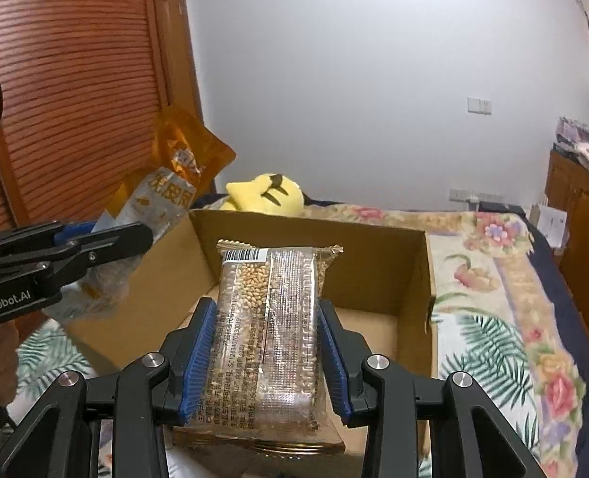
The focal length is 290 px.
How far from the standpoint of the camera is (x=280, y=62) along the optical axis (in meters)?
1.70

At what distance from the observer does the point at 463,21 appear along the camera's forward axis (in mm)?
1177

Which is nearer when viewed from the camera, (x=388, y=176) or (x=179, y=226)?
(x=179, y=226)

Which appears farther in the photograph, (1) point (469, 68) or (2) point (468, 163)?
(2) point (468, 163)

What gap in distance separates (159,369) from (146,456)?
30 millimetres

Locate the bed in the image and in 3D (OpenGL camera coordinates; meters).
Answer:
(508, 296), at (0.654, -0.175, -0.695)

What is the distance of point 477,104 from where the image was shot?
4.683 ft

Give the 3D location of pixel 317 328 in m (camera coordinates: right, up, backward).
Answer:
(0.009, -0.034, -0.107)

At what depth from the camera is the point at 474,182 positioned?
5.563 ft

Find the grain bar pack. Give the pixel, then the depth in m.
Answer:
(272, 324), 0.107 m

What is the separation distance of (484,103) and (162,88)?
1.81m

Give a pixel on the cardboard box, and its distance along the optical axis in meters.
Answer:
[409,268], 0.315 meters

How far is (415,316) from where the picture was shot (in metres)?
0.25

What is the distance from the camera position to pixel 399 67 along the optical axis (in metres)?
1.49

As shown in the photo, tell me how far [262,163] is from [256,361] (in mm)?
2164

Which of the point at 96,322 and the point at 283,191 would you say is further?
the point at 283,191

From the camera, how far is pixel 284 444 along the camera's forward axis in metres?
0.09

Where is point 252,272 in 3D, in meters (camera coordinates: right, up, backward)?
(-0.018, -0.014, -0.123)

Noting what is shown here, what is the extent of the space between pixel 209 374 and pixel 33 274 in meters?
0.09

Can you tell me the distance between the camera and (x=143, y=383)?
64 millimetres
